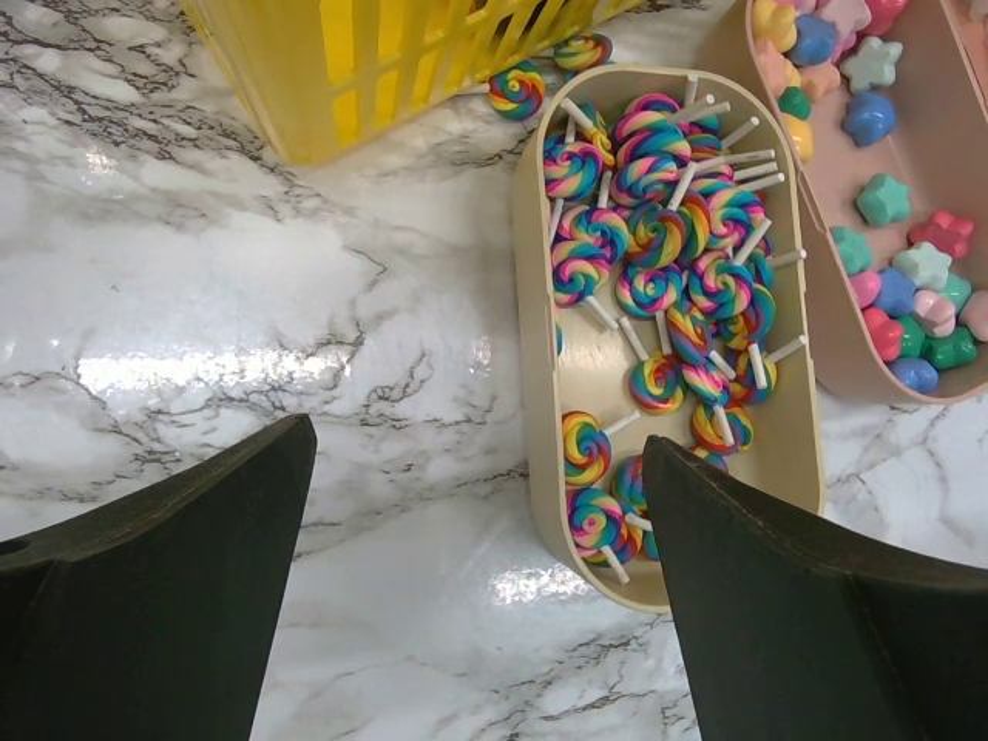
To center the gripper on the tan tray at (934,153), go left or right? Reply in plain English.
Relative to my fingers, the tan tray at (934,153) is on my right.
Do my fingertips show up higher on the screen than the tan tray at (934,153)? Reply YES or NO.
NO.
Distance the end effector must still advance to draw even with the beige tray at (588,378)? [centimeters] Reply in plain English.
Along the gripper's pointing direction, the beige tray at (588,378) lies ahead of the fingertips by 7 centimeters.
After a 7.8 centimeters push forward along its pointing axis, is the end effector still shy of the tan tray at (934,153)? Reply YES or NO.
YES.
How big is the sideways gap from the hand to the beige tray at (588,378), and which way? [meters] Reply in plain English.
The lateral offset of the beige tray at (588,378) from the gripper fingertips is 0.04 meters right.
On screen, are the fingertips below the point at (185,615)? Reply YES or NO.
NO.
